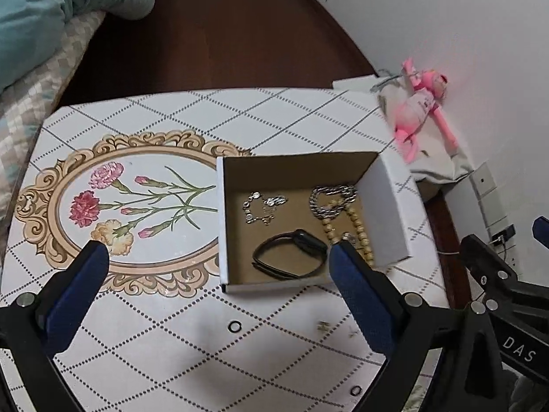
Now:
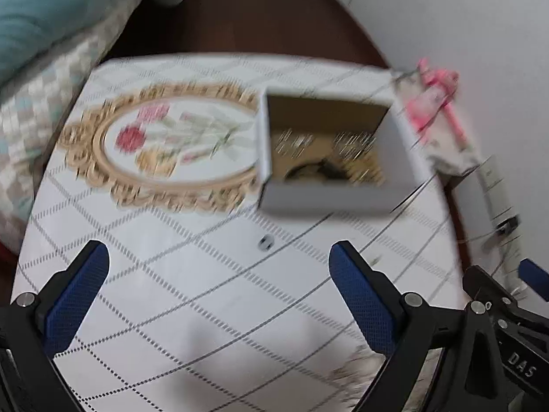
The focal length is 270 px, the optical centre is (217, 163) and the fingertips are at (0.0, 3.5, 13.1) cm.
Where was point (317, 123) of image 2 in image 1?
[290, 181]
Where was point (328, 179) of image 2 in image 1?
[301, 256]
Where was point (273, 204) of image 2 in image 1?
[239, 289]
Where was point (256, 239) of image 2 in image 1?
[225, 322]
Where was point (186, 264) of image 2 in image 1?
[154, 349]
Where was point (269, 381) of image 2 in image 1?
out of view
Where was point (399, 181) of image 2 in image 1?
[385, 243]
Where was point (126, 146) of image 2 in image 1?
[81, 218]
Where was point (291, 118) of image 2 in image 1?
[257, 180]
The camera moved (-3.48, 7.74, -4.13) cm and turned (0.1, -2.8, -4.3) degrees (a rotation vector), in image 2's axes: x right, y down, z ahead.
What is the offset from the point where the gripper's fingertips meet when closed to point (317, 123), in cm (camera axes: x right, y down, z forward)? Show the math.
Match in image 1: (290, 181)
Lens distortion: small
Corrected for the turn = (290, 181) rotated by (-0.1, 2.8, 4.3) degrees = (303, 188)
Parallax in y = 188 - 123 = 65 px
Pixels from centre = 188 - 163 = 25 px
Depth = (focal length · move down - pixels from centre · move ahead) / parallax = (270 · 7.74 - 25 · (-4.13)) / 65 = (2089.8 - (-103.25)) / 65 = 2193.05 / 65 = 33.7 cm
Right of the camera ≈ 13.3 cm
Down from the camera ≈ -5.3 cm
From the fingertips = (right, down, depth) - fingertips = (13.3, -5.3, 33.7) - (0.0, 3.5, 13.1) = (13.3, -8.8, 20.6) cm
Would the fingertips close on that exact spot? no
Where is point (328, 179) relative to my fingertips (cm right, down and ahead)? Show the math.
Match in image 1: (301, 256)
Lens distortion: small
Corrected for the turn = (301, 256) rotated by (-0.1, 2.8, 4.3) degrees = (308, 265)
Parallax in y = 265 - 179 = 86 px
Pixels from centre = 265 - 163 = 102 px
Depth = (focal length · move down - pixels from centre · move ahead) / parallax = (270 · 7.74 - 102 · (-4.13)) / 86 = (2089.8 - (-421.26)) / 86 = 2511.06 / 86 = 29.2 cm
Right of the camera ≈ 12.8 cm
Down from the camera ≈ 1.8 cm
From the fingertips = (right, down, depth) - fingertips = (12.8, 1.8, 29.2) - (0.0, 3.5, 13.1) = (12.8, -1.7, 16.1) cm
Would the fingertips close on that exact spot? no
